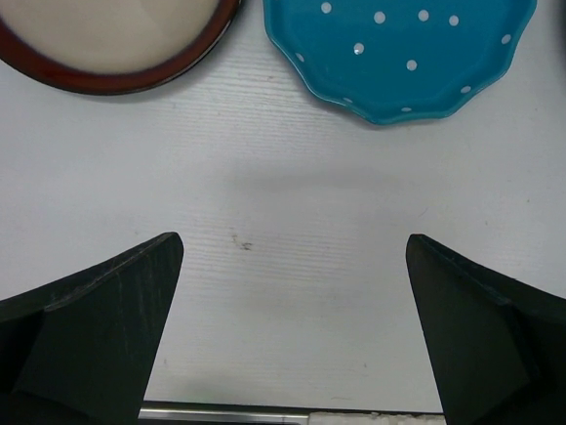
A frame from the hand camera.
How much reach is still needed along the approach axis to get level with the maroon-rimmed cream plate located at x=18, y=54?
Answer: The maroon-rimmed cream plate located at x=18, y=54: 151 millimeters.
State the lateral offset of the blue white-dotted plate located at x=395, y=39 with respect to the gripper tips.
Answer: That's 69 millimeters to the right.
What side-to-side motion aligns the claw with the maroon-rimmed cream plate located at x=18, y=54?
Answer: Estimate: 190 millimeters to the left.
